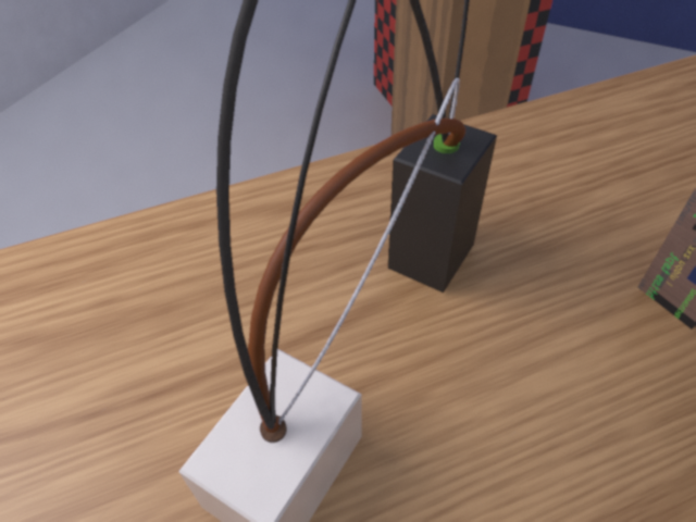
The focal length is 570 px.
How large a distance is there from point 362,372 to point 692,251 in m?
0.329

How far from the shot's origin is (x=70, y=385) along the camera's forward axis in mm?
550

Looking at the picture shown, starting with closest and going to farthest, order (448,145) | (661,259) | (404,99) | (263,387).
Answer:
(263,387) → (448,145) → (661,259) → (404,99)

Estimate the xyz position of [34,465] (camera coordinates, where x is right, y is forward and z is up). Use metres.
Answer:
(-0.273, 0.499, -0.178)

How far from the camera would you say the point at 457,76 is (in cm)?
50.4

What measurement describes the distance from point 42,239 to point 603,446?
2.089 feet

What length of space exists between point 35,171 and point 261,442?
2.043 meters

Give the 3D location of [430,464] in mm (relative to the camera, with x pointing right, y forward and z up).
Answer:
(70, 492, -175)

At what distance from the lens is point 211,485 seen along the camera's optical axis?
0.403 metres

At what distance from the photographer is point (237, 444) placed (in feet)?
1.386

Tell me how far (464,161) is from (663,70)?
576mm

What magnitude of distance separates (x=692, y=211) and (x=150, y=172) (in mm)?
1888

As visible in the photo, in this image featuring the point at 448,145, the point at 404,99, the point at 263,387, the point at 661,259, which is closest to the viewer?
the point at 263,387

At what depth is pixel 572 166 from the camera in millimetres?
743

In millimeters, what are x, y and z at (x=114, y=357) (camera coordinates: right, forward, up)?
(-232, 569, -96)

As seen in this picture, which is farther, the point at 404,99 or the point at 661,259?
the point at 404,99

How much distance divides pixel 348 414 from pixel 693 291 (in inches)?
14.29

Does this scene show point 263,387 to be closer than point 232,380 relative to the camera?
Yes

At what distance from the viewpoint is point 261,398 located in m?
0.389

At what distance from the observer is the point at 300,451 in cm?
41.8

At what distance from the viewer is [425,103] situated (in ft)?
5.055

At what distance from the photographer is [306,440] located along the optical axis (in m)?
0.423

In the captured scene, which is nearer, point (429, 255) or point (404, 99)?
point (429, 255)
